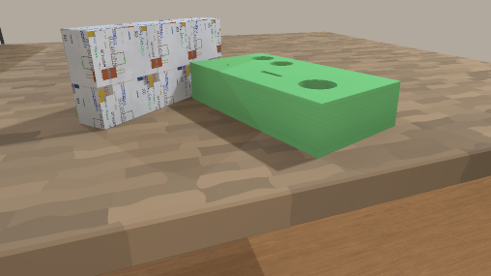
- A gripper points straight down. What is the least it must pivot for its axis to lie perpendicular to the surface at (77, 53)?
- 90 deg
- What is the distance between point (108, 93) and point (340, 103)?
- 8.7 inches
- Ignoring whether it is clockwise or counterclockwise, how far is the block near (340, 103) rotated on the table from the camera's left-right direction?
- 55 deg
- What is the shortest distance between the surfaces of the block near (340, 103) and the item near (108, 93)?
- 0.2 inches
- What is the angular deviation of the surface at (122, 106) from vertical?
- 0 deg
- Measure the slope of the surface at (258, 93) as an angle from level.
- 90 deg
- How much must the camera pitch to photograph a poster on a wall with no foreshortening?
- 23 deg
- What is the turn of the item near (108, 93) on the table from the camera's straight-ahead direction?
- 32 deg
